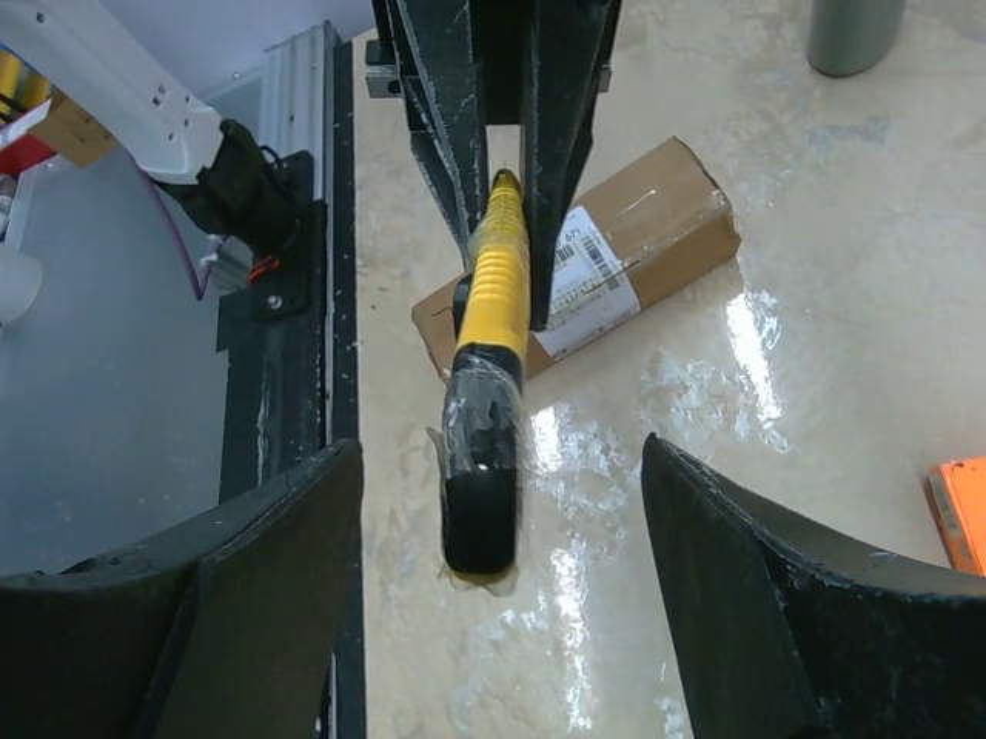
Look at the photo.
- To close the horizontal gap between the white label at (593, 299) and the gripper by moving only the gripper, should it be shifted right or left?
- right
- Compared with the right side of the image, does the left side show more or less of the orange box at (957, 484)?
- less
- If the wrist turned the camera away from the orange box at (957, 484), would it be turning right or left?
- left
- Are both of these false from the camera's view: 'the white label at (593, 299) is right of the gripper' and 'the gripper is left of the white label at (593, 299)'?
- no
